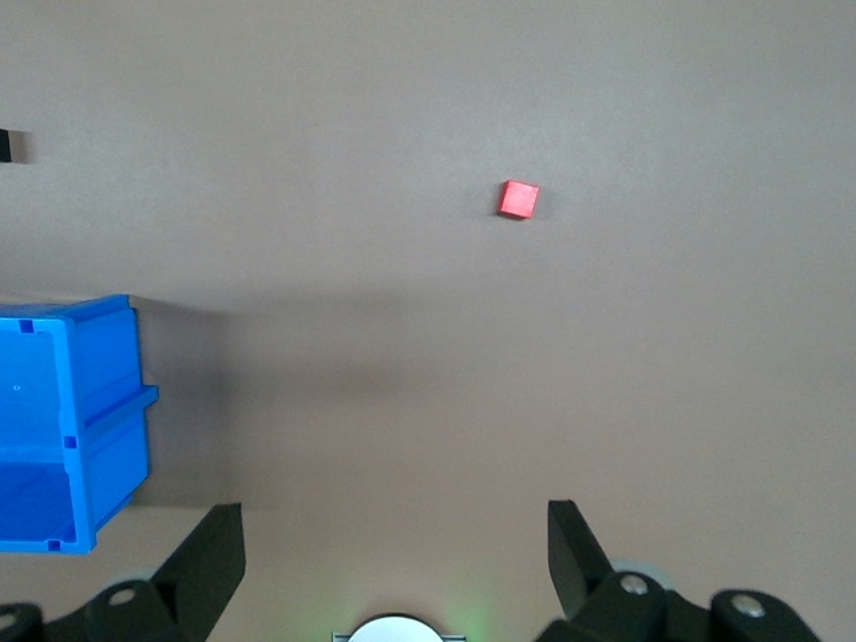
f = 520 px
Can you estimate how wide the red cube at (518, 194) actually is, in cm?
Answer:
Approximately 3.6 centimetres
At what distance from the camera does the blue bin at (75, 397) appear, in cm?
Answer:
Approximately 49.3 centimetres
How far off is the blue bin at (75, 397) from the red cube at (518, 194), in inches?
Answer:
Approximately 19.3 inches
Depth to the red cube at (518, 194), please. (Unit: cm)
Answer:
Approximately 56.3 centimetres
